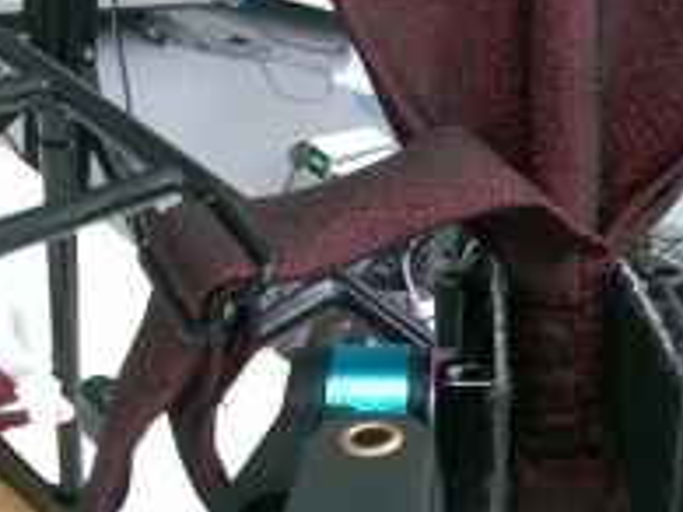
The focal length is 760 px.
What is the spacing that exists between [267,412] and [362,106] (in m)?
2.012

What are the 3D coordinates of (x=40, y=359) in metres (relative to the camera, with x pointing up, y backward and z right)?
(-0.031, -0.241, -0.087)

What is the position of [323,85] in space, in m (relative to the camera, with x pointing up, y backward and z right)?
(0.513, -2.375, -0.042)

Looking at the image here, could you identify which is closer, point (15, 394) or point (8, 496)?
point (15, 394)

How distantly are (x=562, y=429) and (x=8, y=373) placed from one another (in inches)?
7.47

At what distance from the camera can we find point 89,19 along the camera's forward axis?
1.301m

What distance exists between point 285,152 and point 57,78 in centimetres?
181.5

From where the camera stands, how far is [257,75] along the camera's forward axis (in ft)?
7.603

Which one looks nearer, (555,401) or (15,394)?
(555,401)

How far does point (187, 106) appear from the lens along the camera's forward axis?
2.055 m

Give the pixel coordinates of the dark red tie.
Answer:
[558,64]

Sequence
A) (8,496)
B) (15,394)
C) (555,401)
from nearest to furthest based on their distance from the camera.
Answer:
(555,401)
(15,394)
(8,496)

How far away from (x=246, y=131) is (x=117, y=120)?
1880mm

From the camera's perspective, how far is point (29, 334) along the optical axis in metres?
0.240

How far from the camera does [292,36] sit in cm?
262.4

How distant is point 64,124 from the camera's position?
0.631 ft

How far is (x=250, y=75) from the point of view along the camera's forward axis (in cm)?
230.9

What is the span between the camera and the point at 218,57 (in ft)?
7.745
